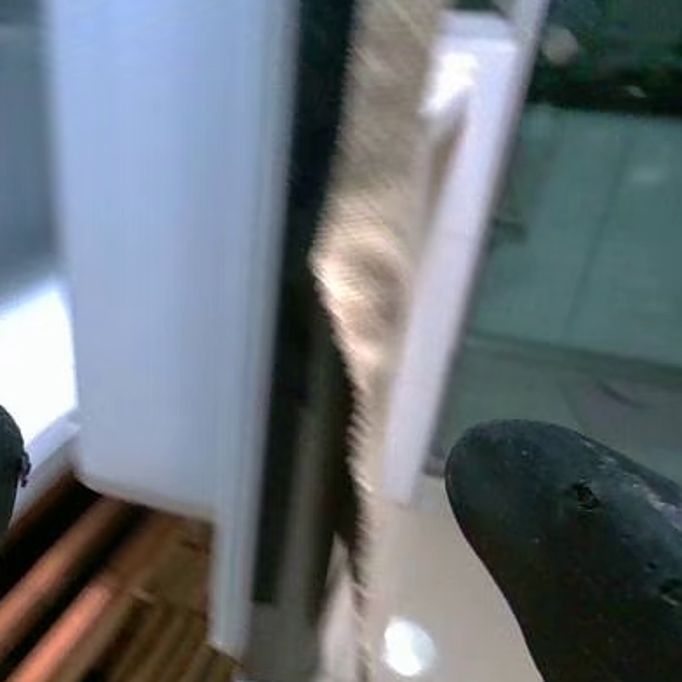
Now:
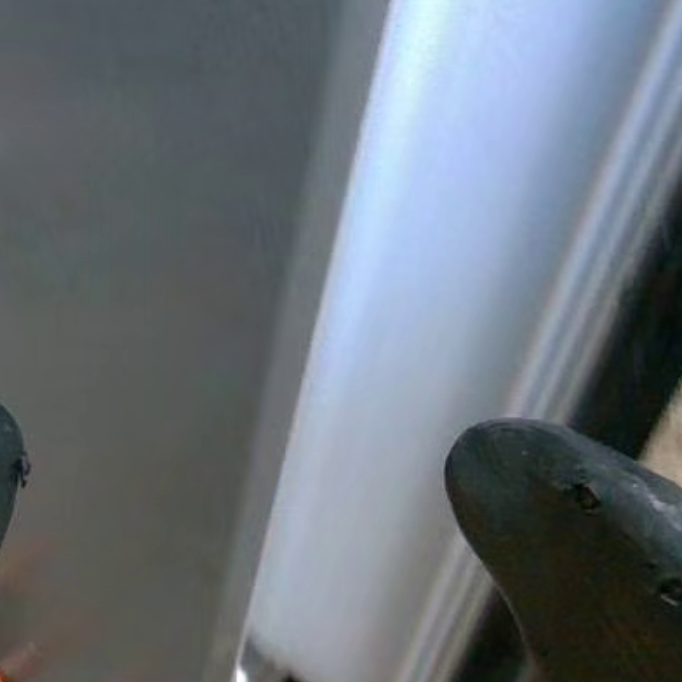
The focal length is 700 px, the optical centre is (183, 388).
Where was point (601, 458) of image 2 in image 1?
on the gripper
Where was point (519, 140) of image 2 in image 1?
out of view
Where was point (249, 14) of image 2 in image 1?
out of view
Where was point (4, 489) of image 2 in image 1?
on the gripper
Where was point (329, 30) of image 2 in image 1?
out of view
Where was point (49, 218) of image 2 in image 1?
out of view
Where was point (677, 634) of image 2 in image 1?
on the gripper
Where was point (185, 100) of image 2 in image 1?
out of view
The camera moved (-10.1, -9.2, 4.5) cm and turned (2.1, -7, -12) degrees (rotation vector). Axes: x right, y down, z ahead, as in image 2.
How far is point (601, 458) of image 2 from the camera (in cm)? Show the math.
Same point in image 1: it moves with the camera, so can't triangulate
Depth by eye ≈ 7.6 cm
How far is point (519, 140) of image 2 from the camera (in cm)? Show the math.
Same point in image 1: out of view, so can't triangulate
Depth by eye ≈ 14.3 cm
